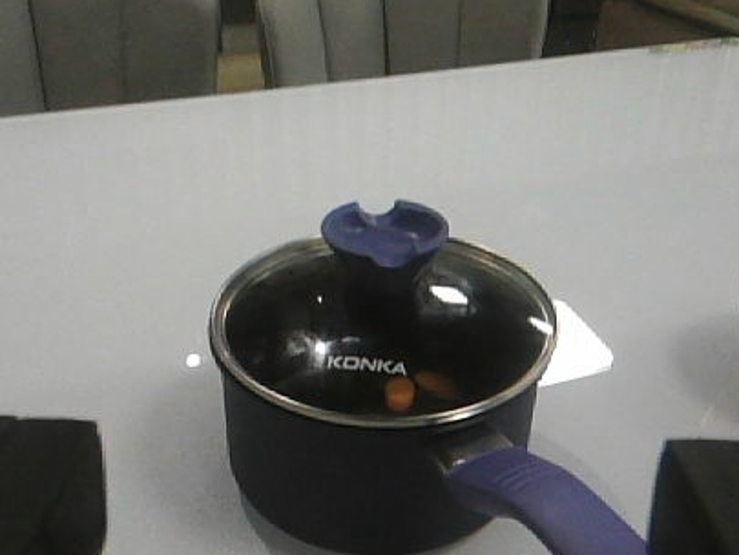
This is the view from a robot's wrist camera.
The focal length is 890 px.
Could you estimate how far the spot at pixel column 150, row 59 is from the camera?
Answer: 51.8 inches
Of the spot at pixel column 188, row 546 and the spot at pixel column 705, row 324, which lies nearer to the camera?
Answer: The spot at pixel column 188, row 546
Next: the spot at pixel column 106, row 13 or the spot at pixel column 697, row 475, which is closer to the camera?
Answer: The spot at pixel column 697, row 475
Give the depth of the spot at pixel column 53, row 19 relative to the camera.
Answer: 51.5 inches
